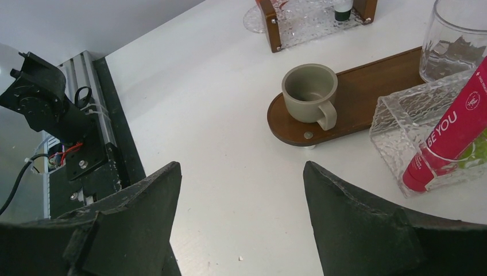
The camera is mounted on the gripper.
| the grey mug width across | 59 millimetres |
